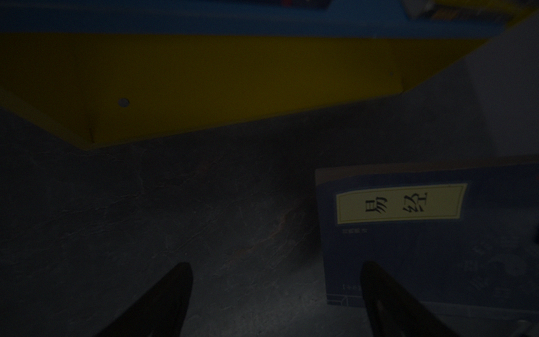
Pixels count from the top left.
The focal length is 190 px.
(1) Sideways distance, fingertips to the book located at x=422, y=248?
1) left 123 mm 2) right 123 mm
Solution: 2
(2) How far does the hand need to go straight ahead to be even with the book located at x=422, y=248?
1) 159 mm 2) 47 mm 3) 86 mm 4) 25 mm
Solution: 2
